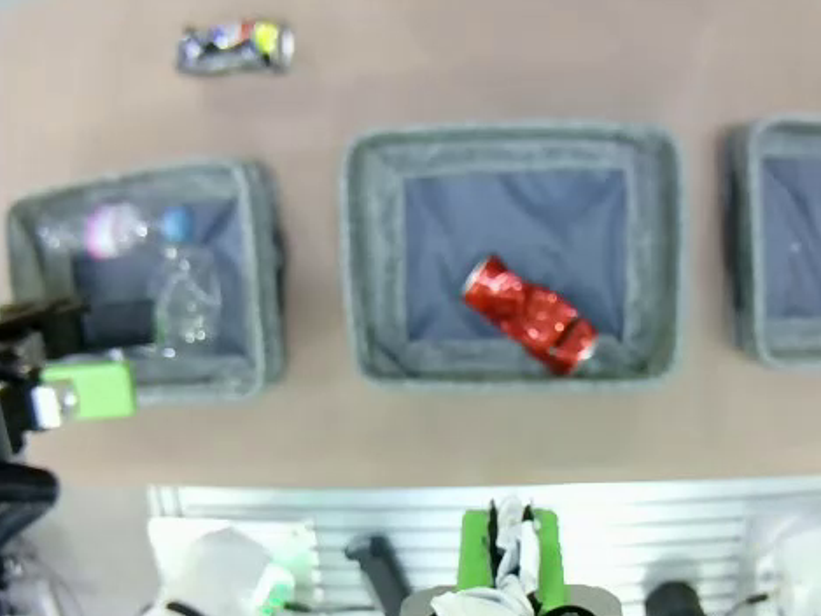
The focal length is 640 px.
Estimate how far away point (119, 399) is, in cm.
22.3
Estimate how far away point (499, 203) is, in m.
0.578
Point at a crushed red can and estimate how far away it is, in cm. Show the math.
Location: (529, 312)
Endpoints: (474, 268), (586, 358)
Size in pixels = √((586 - 474)² + (358 - 268)²) = 144 px
Physical size ≈ 12.6 cm
Distance = focal length · physical size / size in pixels = 640 · 12.6 / 144 = 56.0 cm
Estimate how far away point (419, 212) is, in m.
0.583
